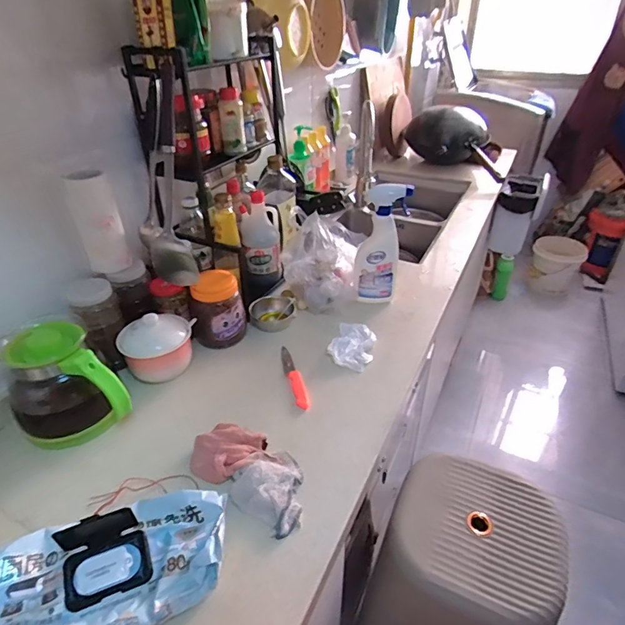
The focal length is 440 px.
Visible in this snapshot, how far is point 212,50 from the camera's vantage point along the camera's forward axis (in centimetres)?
85.6

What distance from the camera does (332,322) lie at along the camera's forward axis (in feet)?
3.15

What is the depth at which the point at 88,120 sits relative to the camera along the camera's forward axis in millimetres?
847

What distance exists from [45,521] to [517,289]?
2.68 m

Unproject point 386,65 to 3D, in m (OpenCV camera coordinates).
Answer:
(0.334, -1.115, 2.001)

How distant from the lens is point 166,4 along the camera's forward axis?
28.55 inches

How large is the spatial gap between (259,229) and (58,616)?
0.76 m

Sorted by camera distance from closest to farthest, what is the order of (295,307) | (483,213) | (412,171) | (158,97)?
1. (158,97)
2. (295,307)
3. (483,213)
4. (412,171)

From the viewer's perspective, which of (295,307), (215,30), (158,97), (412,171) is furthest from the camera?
(412,171)

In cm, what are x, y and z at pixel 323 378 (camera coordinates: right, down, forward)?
(2.1, 12.4, 83.2)

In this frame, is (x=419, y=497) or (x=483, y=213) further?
(x=483, y=213)

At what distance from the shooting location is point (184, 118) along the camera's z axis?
82.7 cm

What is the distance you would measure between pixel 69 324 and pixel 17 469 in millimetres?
240

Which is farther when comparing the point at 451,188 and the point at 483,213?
the point at 451,188

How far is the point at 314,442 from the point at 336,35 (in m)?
1.35

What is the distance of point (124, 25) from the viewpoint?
0.79m

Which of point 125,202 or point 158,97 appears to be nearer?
point 158,97

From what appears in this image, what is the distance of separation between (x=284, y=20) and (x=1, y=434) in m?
1.11

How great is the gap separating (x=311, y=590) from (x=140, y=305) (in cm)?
58.8

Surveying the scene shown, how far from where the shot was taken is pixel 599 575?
4.462 feet

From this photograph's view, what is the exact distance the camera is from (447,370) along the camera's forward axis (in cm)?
234.5

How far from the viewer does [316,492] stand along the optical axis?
24.94 inches

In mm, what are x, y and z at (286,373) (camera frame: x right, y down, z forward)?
(-50, 116, 847)
